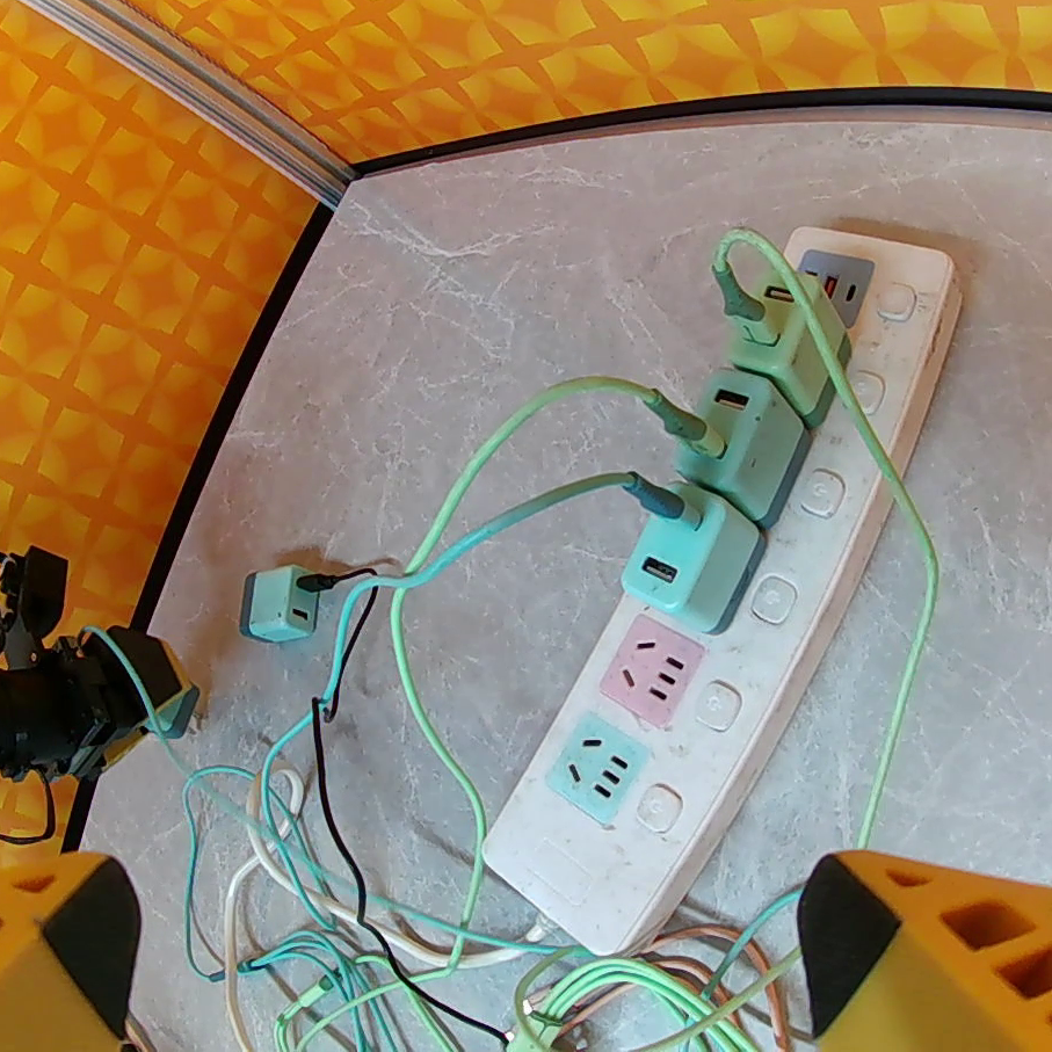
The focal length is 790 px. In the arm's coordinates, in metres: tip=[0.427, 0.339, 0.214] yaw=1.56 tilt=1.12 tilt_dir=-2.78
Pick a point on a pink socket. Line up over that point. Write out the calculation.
Pink socket: pixel (655, 669)
Going straight down, the gripper lands at: (810, 865)
Gap right in the image: about -0.043 m
Gap up in the image: about 0.081 m
Image right, in the arm's axes = (cos(yaw), sin(yaw)) = (cos(1.56), sin(1.56)) = (0.011, 1.000)
Image up, in the arm's axes = (-sin(yaw), cos(yaw)) = (-1.000, 0.011)
Move = gap right * image right + gap up * image up = -0.043 * (0.011, 1.000) + 0.081 * (-1.000, 0.011) = (-0.081, -0.042) m
Goal = tip + move = (0.427, 0.339) + (-0.081, -0.042) = (0.346, 0.297) m
Length of the move = sqrt((-0.081)^2 + (-0.042)^2) = 0.091 m
Lined up before moving (within 0.02 m)? 0.091 >= 0.02, so no
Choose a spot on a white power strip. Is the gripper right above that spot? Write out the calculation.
White power strip: pixel (858, 513)
Going straight down, the gripper lands at: (810, 865)
Gap right in the image: about 0.044 m
Gap up in the image: about 0.114 m
Image right, in the arm's axes = (cos(yaw), sin(yaw)) = (cos(1.56), sin(1.56)) = (0.011, 1.000)
Image up, in the arm's axes = (-sin(yaw), cos(yaw)) = (-1.000, 0.011)
Move = gap right * image right + gap up * image up = 0.044 * (0.011, 1.000) + 0.114 * (-1.000, 0.011) = (-0.114, 0.045) m
Goal = tip + move = (0.427, 0.339) + (-0.114, 0.045) = (0.313, 0.384) m
Length of the move = sqrt((-0.114)^2 + 0.045^2) = 0.123 m
Lined up (within 0.02 m)? 0.123 >= 0.02, so no
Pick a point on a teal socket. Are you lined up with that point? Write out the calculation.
Teal socket: pixel (599, 769)
Going straight down, the gripper lands at: (810, 865)
Gap right in the image: about -0.071 m
Gap up in the image: about 0.048 m
Image right, in the arm's axes = (cos(yaw), sin(yaw)) = (cos(1.56), sin(1.56)) = (0.011, 1.000)
Image up, in the arm's axes = (-sin(yaw), cos(yaw)) = (-1.000, 0.011)
Move = gap right * image right + gap up * image up = -0.071 * (0.011, 1.000) + 0.048 * (-1.000, 0.011) = (-0.049, -0.070) m
Goal = tip + move = (0.427, 0.339) + (-0.049, -0.070) = (0.378, 0.269) m
Length of the move = sqrt((-0.049)^2 + (-0.070)^2) = 0.085 m
Lined up (within 0.02 m)? 0.085 >= 0.02, so no
